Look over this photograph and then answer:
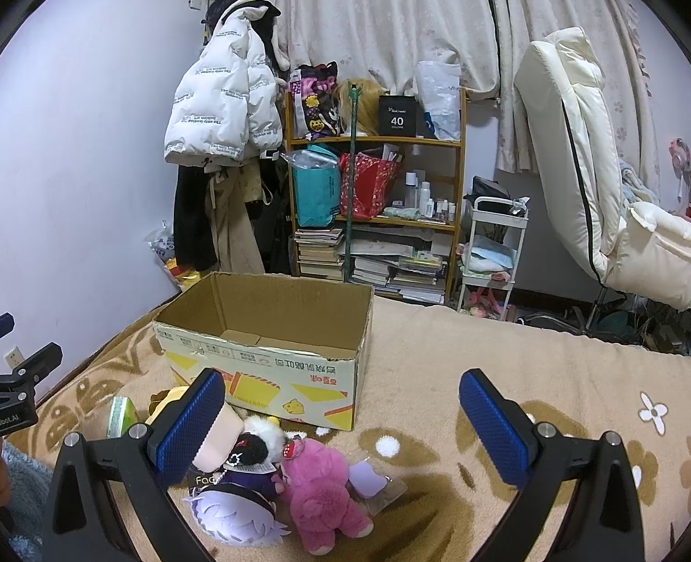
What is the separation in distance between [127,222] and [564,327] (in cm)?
195.3

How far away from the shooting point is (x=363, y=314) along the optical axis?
1.207 feet

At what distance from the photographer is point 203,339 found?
24.9 cm

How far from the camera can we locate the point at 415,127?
2.933ft

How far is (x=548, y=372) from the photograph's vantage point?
330 mm

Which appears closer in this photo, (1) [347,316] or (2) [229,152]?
(1) [347,316]

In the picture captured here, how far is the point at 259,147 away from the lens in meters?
0.936

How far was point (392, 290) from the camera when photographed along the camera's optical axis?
1175mm

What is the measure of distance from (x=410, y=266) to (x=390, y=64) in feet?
2.944

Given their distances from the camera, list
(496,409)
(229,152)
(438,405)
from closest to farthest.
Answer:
(496,409), (438,405), (229,152)

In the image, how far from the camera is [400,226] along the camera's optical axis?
1097 millimetres

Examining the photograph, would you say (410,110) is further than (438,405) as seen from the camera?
Yes

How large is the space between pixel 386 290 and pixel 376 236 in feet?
0.763

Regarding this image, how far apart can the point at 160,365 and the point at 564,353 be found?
676 mm

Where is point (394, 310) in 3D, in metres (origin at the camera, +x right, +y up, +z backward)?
(0.090, -0.054, -0.504)

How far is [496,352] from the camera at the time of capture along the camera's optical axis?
0.389 metres

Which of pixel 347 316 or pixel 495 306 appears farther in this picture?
pixel 495 306

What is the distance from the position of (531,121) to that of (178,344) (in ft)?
4.184

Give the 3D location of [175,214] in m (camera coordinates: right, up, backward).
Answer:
(-0.702, 0.280, -0.981)

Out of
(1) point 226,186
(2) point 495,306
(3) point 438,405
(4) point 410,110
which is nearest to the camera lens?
(3) point 438,405

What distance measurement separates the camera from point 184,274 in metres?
1.104

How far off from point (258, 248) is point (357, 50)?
40.52 inches

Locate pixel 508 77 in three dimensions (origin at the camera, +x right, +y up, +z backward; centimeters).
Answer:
(66.3, 83.5, -76.0)
